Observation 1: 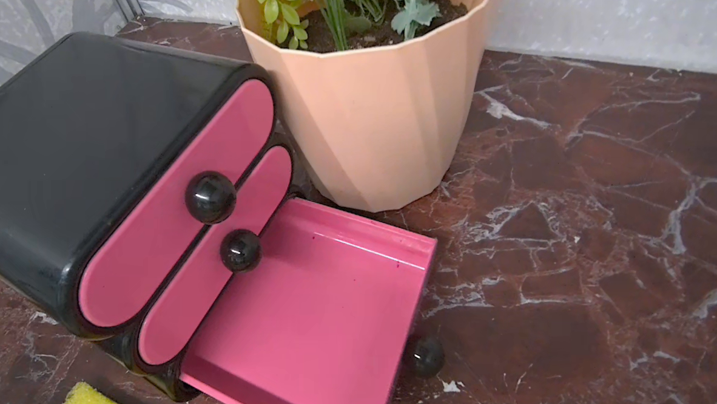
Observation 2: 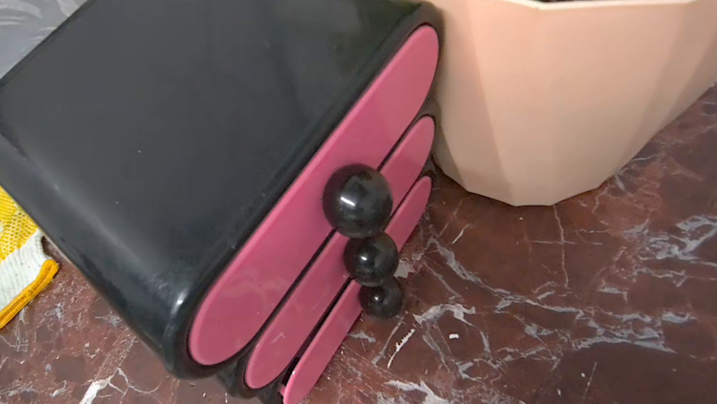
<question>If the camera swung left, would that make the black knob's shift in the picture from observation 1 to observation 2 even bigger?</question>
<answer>yes</answer>
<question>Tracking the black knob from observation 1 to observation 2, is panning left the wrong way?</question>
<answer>yes</answer>
